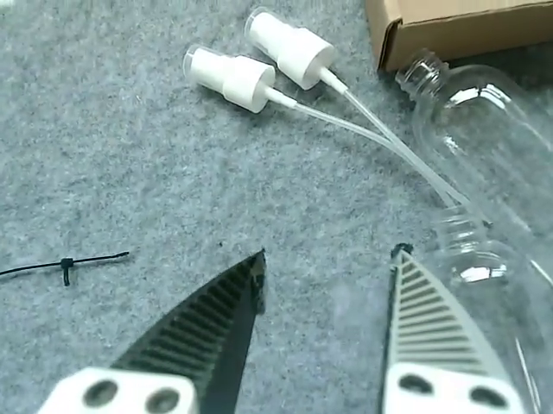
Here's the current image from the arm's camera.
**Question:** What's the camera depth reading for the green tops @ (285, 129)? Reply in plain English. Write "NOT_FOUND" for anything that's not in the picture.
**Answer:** NOT_FOUND

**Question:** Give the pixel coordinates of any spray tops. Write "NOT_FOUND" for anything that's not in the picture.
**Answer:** (229, 78)

